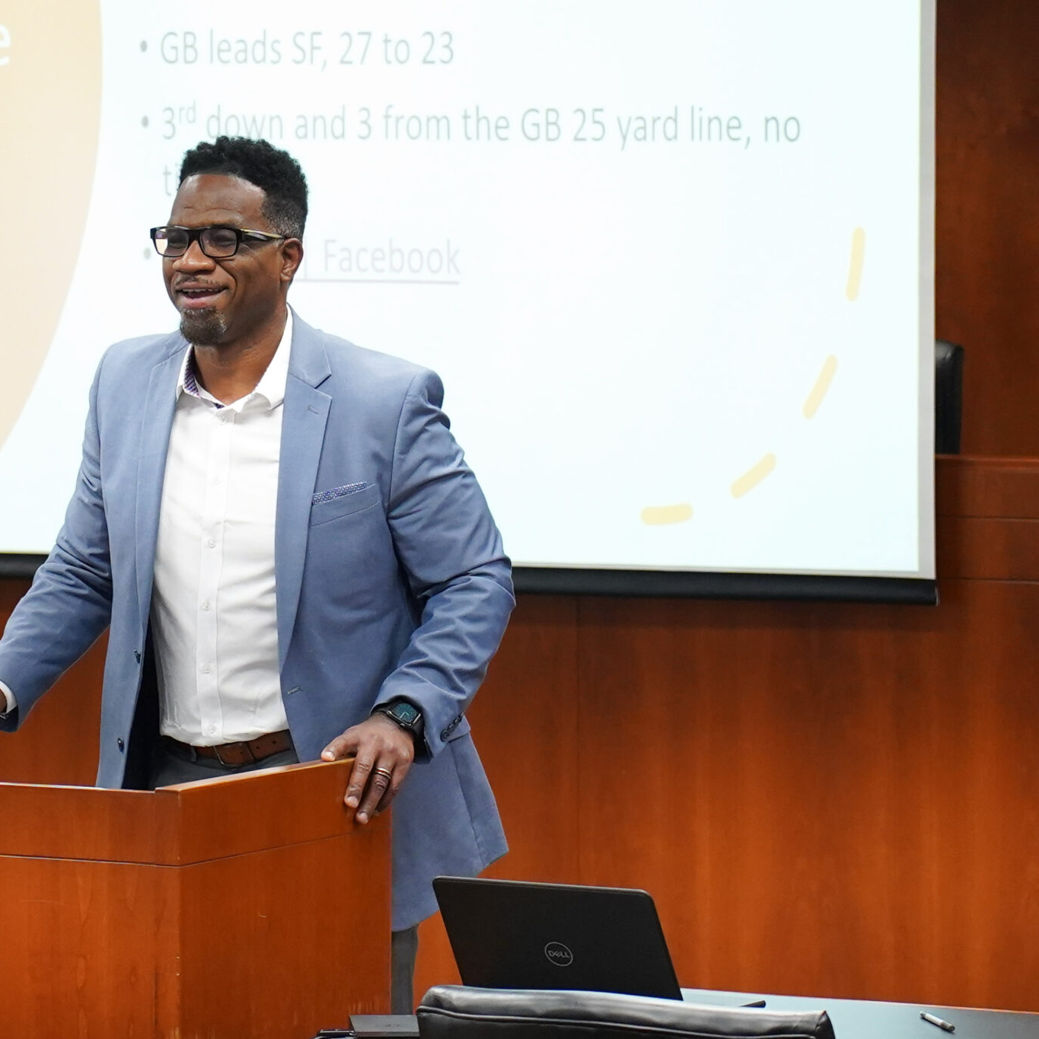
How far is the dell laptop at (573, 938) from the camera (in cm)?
854.2
